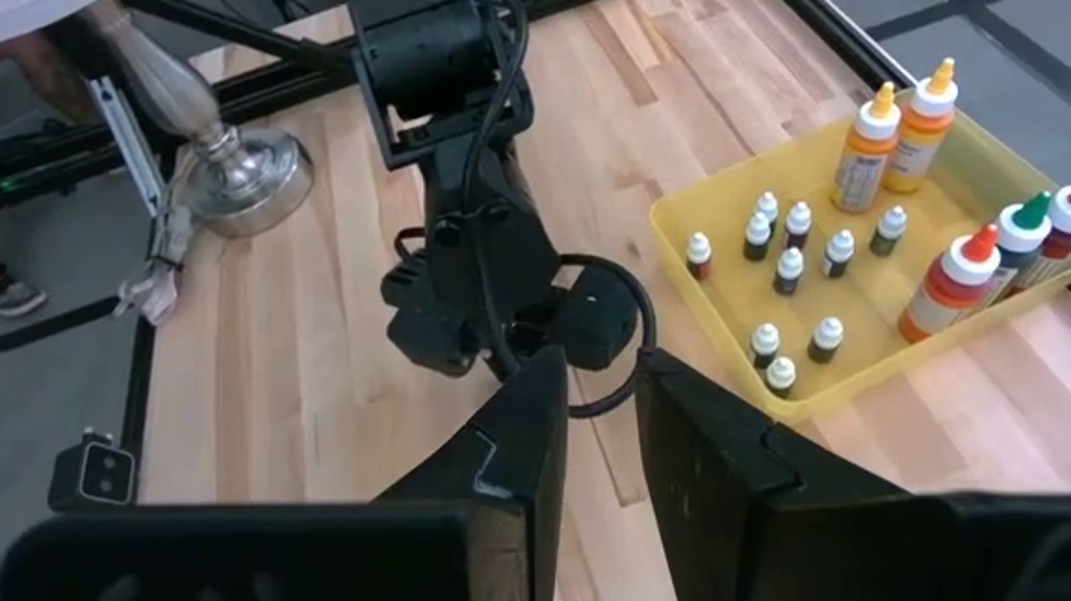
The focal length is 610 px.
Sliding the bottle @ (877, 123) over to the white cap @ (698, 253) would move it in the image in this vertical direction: down.
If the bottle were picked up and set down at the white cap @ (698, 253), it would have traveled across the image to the left.
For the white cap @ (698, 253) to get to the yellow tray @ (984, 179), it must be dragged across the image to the right.
